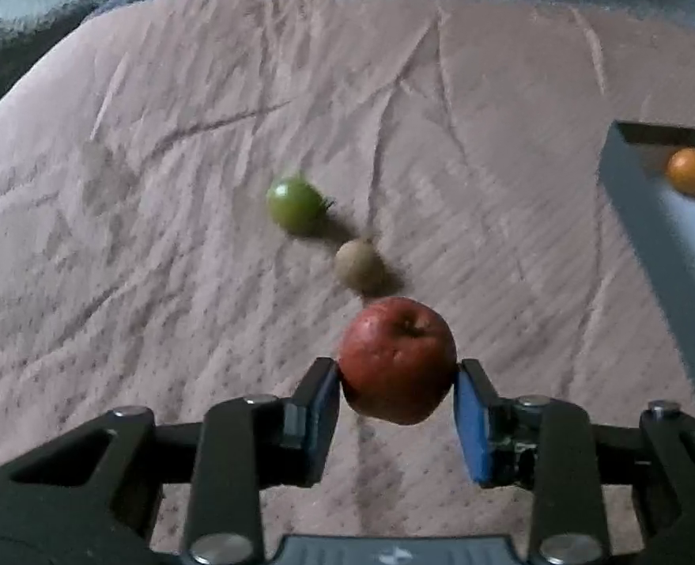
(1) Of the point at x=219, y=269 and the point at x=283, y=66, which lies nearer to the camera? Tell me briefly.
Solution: Should be the point at x=219, y=269.
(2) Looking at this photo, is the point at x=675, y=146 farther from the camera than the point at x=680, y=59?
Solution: no
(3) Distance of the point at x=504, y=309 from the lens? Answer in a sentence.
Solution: It's roughly 30.3 centimeters from the lens.
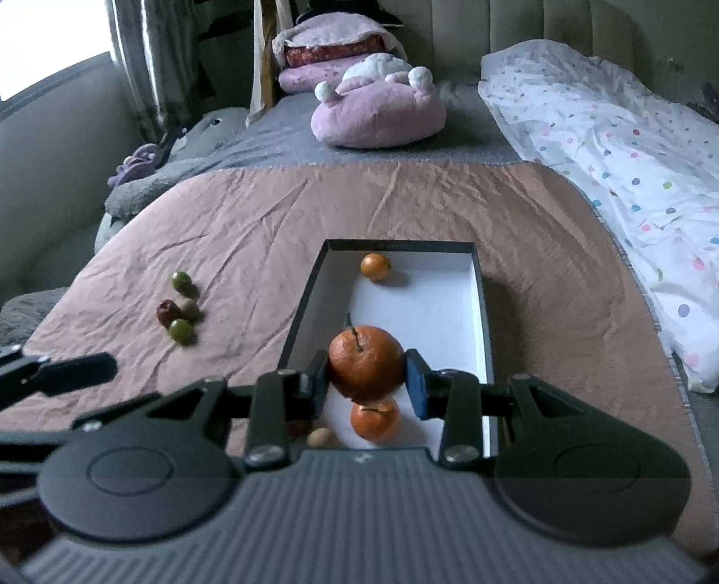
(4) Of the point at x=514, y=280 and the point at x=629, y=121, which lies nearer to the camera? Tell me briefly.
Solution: Should be the point at x=514, y=280.
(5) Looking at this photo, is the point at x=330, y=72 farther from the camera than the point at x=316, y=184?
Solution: yes
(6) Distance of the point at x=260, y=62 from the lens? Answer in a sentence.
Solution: It's roughly 120.9 centimeters from the lens.
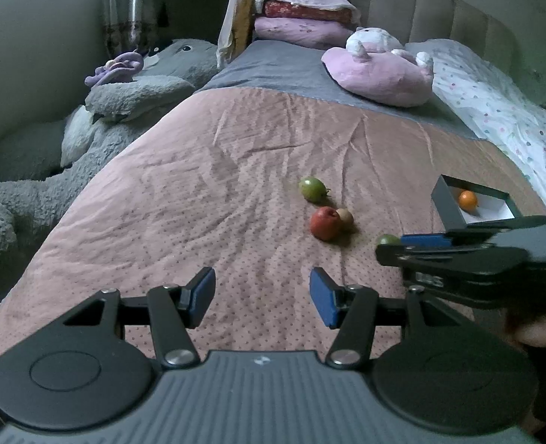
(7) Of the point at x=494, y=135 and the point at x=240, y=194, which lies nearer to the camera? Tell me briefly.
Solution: Should be the point at x=240, y=194.
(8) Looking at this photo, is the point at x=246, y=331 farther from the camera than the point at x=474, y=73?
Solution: no
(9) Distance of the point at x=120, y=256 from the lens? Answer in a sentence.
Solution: It's roughly 25.0 centimeters from the lens.
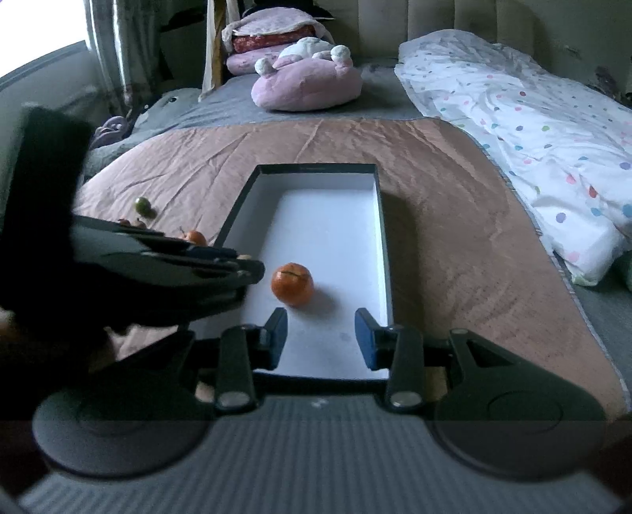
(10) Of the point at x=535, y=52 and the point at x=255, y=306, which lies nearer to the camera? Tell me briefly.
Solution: Should be the point at x=255, y=306.
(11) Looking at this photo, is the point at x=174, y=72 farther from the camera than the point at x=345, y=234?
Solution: yes
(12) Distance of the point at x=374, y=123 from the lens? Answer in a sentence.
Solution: It's roughly 61.6 centimeters from the lens.
